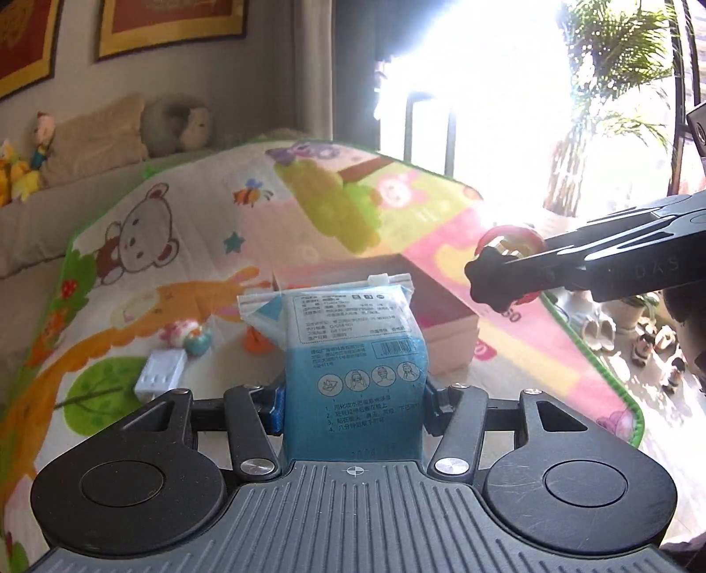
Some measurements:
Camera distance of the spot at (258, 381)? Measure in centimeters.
35 cm.

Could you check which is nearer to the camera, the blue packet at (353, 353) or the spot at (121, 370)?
The blue packet at (353, 353).

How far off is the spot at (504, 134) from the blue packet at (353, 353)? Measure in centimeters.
245 cm.

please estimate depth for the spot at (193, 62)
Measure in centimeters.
104 cm.

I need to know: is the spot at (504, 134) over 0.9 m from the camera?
Yes.

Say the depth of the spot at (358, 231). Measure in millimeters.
637 mm.

